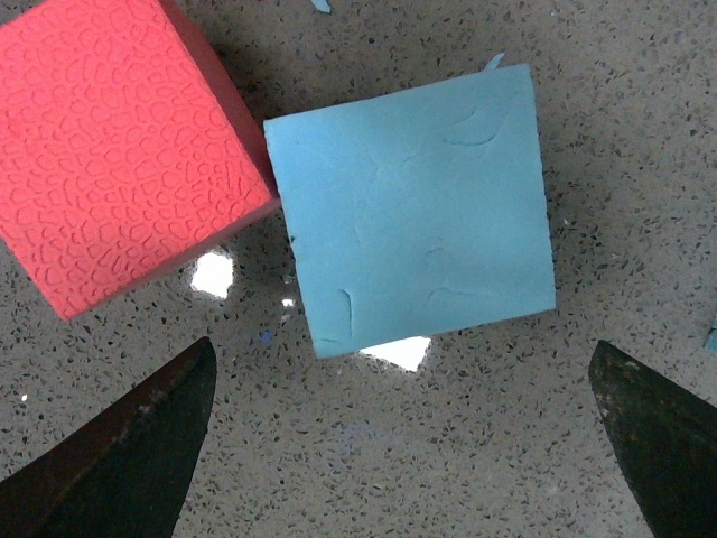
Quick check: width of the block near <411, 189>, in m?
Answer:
roughly 0.061 m
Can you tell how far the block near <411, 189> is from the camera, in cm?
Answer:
roughly 10.5 cm
